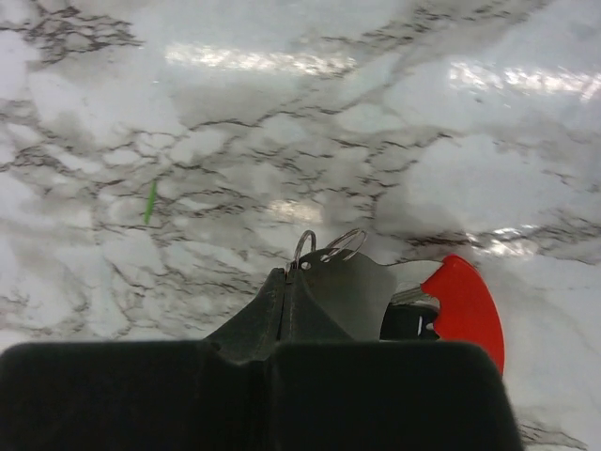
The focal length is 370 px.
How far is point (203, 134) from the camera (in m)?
0.186
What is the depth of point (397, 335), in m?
0.184
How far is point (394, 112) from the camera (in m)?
0.159
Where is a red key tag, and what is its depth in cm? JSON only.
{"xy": [468, 317], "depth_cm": 17.4}
